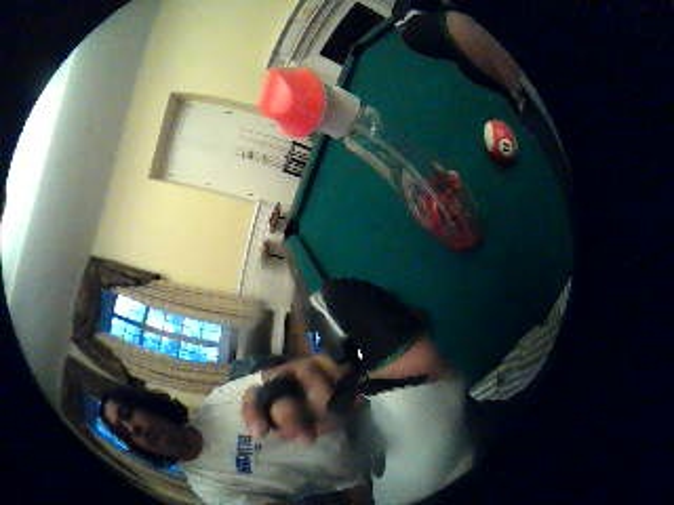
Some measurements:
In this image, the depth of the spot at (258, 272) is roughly 2.513 meters.
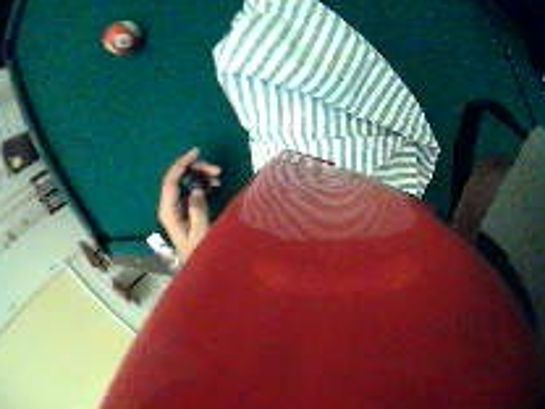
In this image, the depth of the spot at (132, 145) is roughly 0.351 meters.
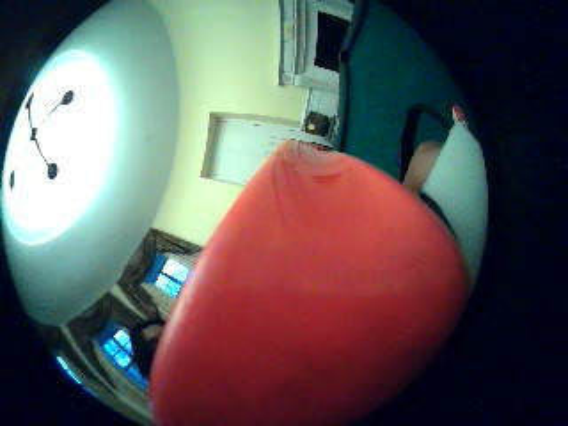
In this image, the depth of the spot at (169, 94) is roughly 2.386 meters.
